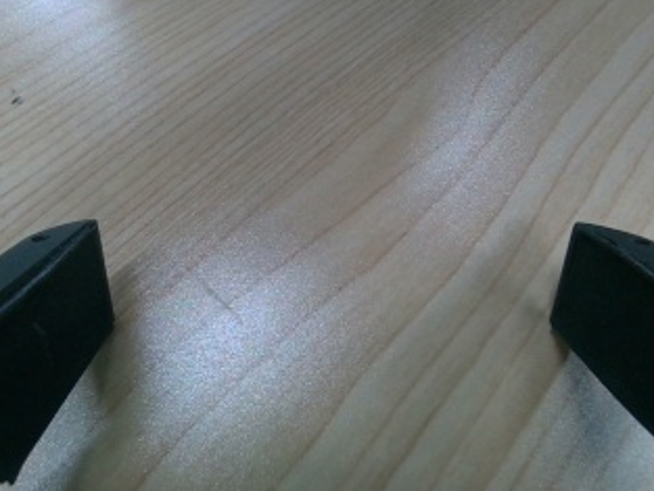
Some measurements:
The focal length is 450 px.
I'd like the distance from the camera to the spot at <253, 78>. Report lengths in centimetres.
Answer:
12.0
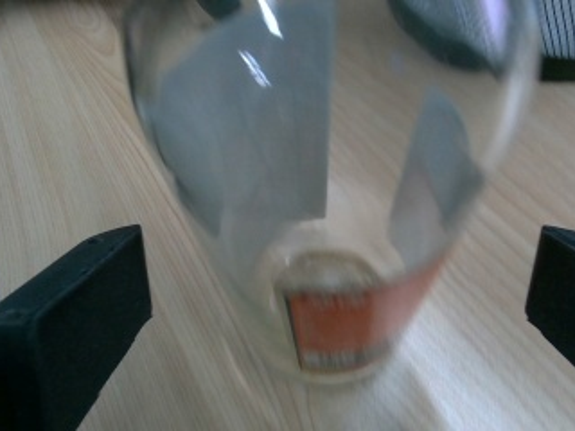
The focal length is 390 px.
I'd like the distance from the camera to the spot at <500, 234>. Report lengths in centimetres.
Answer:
17.4
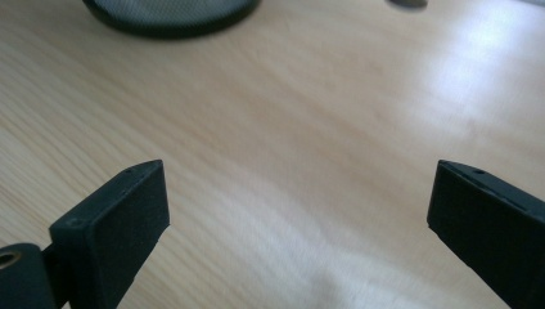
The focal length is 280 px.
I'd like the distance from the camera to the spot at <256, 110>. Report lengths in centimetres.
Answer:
22.0
